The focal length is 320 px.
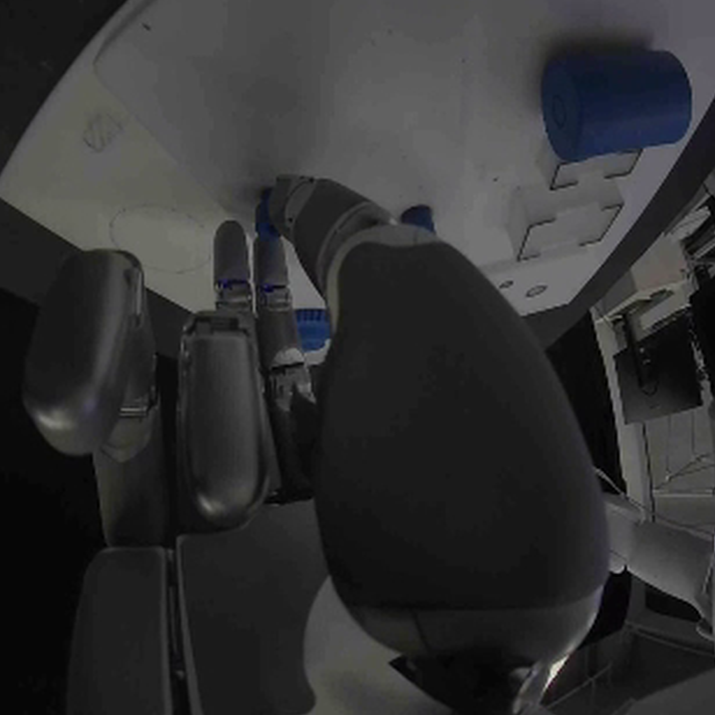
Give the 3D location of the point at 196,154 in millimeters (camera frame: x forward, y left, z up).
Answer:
(95, 59, 59)

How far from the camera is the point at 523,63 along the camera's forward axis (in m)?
0.088

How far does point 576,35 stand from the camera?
75 mm

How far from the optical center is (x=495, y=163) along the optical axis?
0.137 m

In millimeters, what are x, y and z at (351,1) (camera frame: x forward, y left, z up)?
(60, 0, 75)

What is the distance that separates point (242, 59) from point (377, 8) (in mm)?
40

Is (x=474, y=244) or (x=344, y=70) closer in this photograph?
(x=344, y=70)

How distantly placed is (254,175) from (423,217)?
0.080 meters

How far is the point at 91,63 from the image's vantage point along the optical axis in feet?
0.200

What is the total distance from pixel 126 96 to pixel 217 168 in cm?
4.2

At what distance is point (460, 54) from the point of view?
7.7 cm

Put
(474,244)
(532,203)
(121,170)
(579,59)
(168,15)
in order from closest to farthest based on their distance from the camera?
1. (168,15)
2. (579,59)
3. (121,170)
4. (532,203)
5. (474,244)

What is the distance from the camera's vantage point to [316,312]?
265 millimetres

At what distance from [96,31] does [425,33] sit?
4.13 inches

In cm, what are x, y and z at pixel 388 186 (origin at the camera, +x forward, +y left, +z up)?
(12.8, -1.4, 6.0)

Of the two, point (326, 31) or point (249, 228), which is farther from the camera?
point (249, 228)

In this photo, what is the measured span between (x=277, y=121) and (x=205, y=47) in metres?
0.033

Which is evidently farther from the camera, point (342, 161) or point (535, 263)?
point (535, 263)

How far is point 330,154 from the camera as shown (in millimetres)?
108

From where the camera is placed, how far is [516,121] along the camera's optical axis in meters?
0.114

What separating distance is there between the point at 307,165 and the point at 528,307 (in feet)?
1.044

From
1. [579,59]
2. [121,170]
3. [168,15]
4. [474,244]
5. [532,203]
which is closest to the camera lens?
[168,15]

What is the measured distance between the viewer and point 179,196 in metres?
0.127
